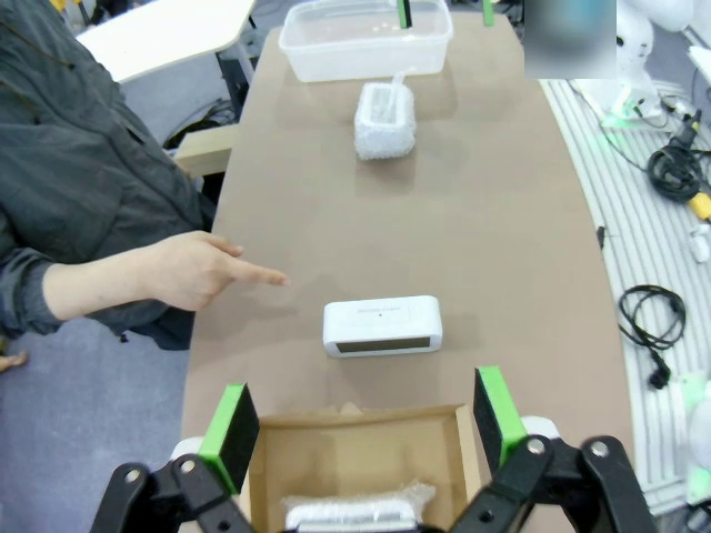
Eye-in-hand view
How far into the scene is the spot at pixel 446,194, counting from the camera (millimeters)? Answer in JSON.

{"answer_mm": 597}

Say whether the spot at pixel 296,460 is located less than 310 millimetres from the camera that shot this. Answer in JSON.

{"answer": false}

How far from the camera would you say the spot at pixel 426,348 is (millimeters)? Answer in JSON.

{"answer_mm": 479}

